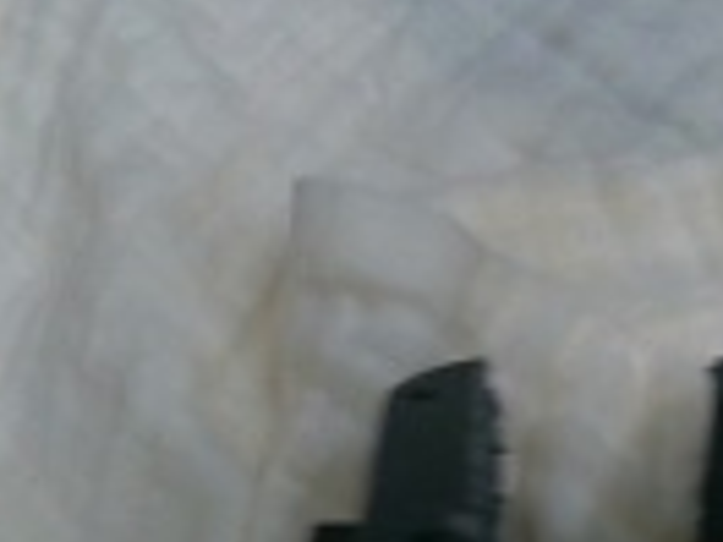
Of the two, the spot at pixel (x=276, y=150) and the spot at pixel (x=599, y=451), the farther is the spot at pixel (x=276, y=150).
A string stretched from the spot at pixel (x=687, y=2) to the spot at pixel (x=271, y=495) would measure 0.081 m.
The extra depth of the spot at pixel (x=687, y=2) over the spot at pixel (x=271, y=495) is 0.044 m.
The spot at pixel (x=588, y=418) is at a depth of 0.095 m.
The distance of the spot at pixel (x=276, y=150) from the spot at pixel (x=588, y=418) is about 0.057 m.
